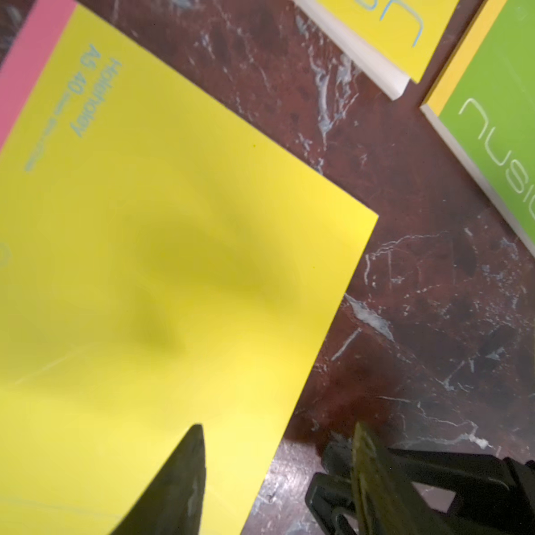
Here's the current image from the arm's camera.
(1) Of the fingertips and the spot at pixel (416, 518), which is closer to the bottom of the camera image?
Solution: The spot at pixel (416, 518).
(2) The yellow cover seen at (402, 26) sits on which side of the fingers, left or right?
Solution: Right.
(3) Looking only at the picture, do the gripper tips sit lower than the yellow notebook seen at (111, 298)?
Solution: Yes.
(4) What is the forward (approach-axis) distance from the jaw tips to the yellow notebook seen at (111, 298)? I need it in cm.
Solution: 3.5 cm.
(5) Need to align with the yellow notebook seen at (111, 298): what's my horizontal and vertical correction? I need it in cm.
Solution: Left: 6.4 cm; up: 2.6 cm.
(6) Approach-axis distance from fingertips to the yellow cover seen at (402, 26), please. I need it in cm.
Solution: 10.3 cm.
